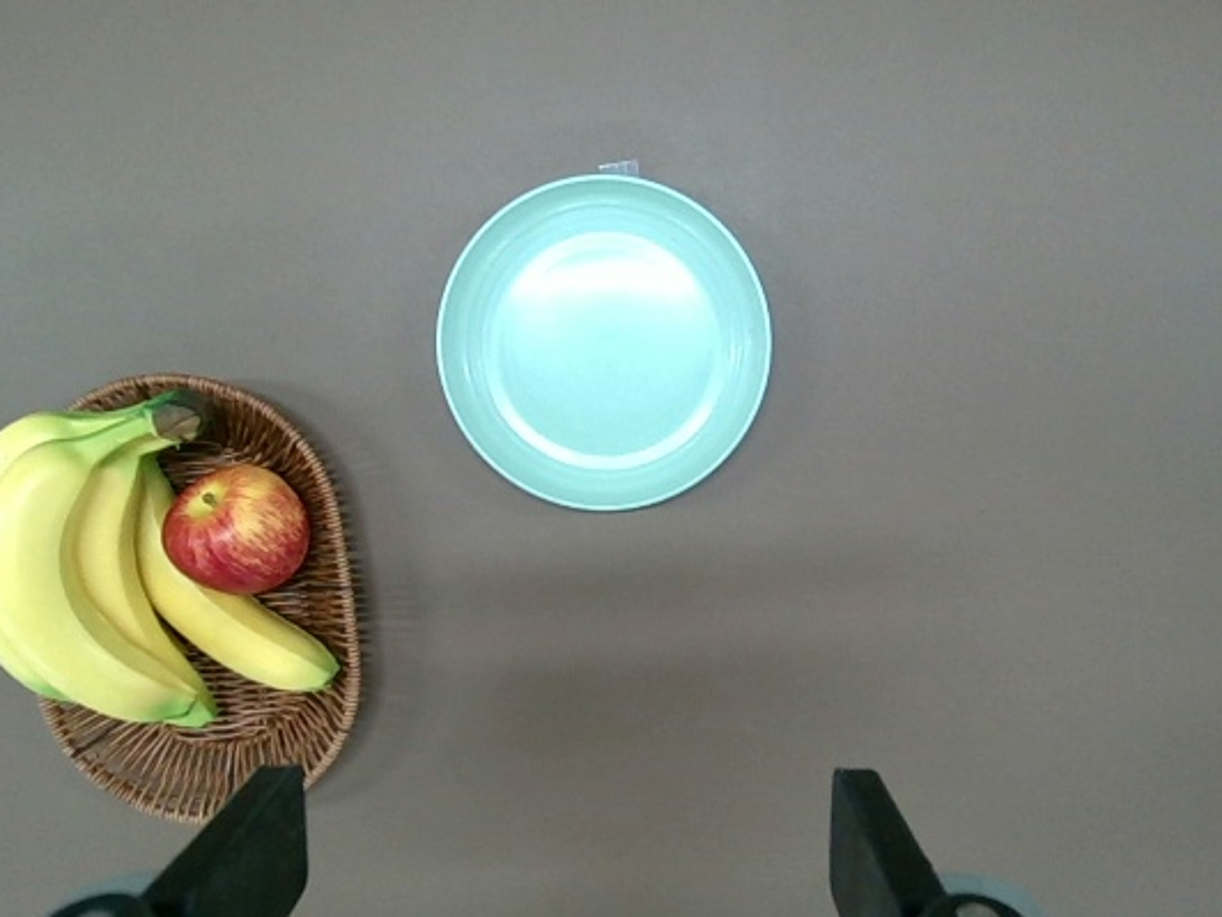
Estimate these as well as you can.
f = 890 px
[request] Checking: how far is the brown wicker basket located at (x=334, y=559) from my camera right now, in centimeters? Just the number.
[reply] 54.4
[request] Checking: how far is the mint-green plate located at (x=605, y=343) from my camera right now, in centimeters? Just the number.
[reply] 54.5
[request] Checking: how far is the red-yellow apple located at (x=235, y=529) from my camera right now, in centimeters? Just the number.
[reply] 49.7
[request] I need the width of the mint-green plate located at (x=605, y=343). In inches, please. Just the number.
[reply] 7.8
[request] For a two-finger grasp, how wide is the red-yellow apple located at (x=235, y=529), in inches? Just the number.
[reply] 3.1
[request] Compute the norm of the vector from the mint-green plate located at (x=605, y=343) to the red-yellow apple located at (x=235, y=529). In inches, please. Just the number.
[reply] 9.4
